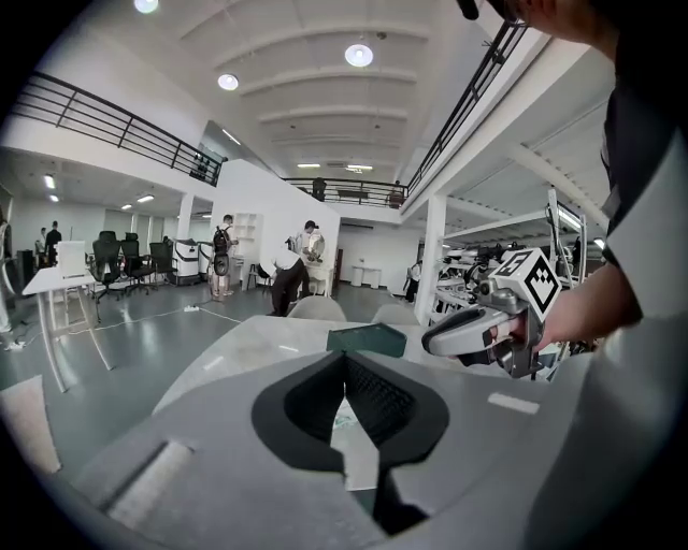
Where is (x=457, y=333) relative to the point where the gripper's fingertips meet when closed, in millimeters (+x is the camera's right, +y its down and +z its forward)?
(125, 19, 47)

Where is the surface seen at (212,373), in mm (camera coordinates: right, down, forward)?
(-347, 275, 319)

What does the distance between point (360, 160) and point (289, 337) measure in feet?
28.798

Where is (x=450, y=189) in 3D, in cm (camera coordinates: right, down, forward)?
(175.3, -131.5, 217.0)

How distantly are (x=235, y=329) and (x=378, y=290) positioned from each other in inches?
219.90

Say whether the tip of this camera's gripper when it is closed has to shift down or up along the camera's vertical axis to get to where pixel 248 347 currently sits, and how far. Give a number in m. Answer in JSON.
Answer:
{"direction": "down", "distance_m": 0.209}

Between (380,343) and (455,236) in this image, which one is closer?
(380,343)

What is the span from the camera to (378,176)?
785.5cm

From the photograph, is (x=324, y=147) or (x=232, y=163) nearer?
(x=232, y=163)

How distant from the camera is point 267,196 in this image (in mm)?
3800

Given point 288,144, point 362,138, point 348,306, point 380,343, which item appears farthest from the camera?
point 288,144

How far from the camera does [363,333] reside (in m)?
0.574

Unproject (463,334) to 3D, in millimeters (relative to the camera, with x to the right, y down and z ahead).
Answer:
(138, 73, 152)

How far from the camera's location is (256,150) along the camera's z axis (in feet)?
17.692

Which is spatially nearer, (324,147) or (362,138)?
(362,138)

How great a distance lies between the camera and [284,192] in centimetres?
378.0

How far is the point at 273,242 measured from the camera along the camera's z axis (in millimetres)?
3865

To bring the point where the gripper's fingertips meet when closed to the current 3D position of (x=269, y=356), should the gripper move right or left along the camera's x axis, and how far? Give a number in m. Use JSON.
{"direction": "left", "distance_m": 0.243}

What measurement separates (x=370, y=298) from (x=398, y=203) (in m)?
3.402

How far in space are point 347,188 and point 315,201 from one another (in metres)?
2.296

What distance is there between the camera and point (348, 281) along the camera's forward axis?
618.6 centimetres

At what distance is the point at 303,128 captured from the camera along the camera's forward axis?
520.6cm

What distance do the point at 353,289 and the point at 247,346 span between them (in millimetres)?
5070

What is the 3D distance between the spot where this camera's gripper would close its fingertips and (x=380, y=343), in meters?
0.460

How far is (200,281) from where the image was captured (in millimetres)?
3514

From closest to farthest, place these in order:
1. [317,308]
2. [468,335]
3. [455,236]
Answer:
[468,335], [317,308], [455,236]

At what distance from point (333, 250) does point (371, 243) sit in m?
2.588
